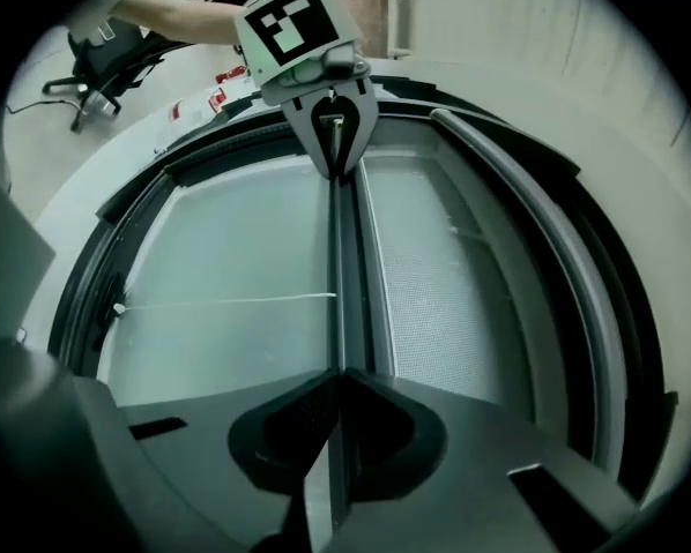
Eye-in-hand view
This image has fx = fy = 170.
- Can you tell how far the surface at (221, 207) is from the camera? I need it in inches. A rough figure will do. Reply in plain English.
- The camera is separated from the surface at (221, 207) by 12 inches.
- Which is the far one, the surface at (206, 142) or the surface at (433, 219)? Reply in plain English.
- Looking at the surface at (206, 142) and the surface at (433, 219), the one further back is the surface at (206, 142).
- distance from the surface at (356, 140) to the surface at (206, 142)? I need it in inches. A rough figure will do. Reply in plain English.
- The distance from the surface at (356, 140) to the surface at (206, 142) is 19 inches.
